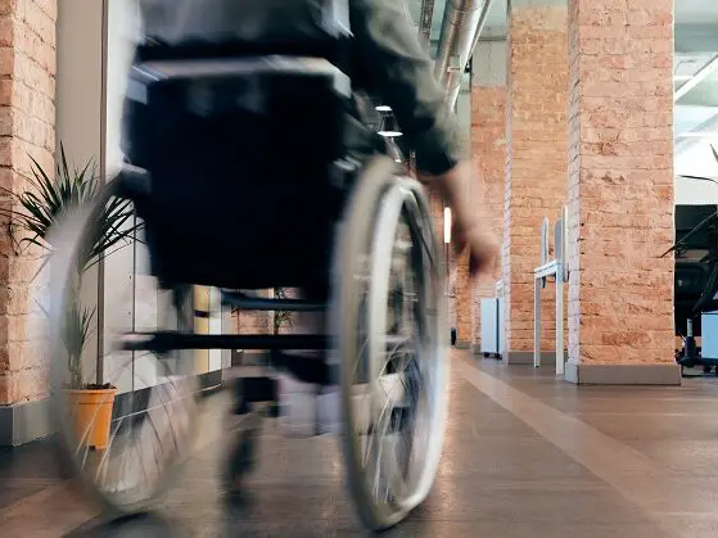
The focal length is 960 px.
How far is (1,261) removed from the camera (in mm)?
3122

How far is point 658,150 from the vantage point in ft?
20.8

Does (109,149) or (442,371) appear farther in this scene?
(109,149)

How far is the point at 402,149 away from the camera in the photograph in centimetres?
194

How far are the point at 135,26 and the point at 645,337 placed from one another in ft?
17.0

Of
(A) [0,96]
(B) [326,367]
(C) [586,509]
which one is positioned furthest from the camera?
(A) [0,96]

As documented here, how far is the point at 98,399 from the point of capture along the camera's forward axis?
221 cm

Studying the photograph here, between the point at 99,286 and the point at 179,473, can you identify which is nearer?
the point at 179,473

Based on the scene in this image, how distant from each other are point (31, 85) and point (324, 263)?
1975mm

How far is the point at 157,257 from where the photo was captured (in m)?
1.88

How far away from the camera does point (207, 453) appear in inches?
117

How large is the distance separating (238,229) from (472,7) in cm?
750

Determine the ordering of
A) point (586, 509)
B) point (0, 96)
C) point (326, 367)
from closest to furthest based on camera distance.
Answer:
point (326, 367) < point (586, 509) < point (0, 96)

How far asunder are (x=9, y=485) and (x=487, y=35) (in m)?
11.6

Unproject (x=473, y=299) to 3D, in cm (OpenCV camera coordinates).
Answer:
(157, 42, 1324)

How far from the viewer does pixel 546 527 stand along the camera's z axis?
192 centimetres

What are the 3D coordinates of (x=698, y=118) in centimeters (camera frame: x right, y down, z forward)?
(599, -266, 1718)

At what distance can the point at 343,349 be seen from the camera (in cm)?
148

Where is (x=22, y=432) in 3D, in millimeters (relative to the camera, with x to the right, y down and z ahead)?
(-1127, 546, 3175)

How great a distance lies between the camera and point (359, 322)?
1550 millimetres

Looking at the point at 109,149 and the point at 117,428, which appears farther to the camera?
the point at 109,149

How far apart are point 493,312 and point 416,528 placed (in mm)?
9235

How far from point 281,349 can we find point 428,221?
0.40 m
